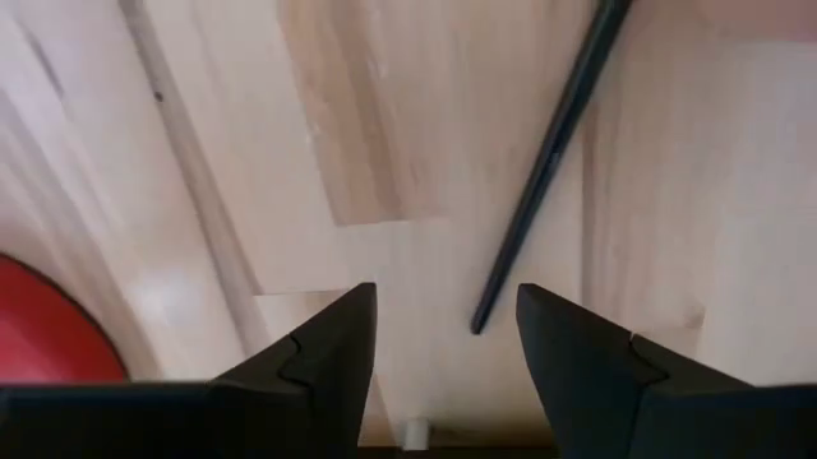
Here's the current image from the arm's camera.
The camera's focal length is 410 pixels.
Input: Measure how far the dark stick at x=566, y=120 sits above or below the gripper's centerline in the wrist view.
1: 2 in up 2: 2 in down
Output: 1
